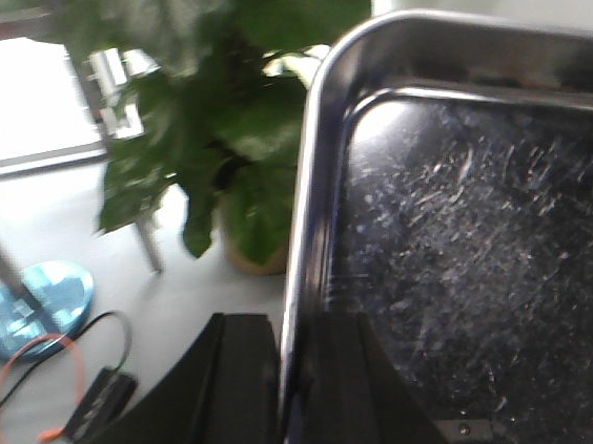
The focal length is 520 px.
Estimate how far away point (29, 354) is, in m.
1.351
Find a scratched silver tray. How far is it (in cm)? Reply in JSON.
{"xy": [462, 216], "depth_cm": 17.8}
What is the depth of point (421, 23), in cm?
16.5
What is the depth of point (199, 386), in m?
0.089
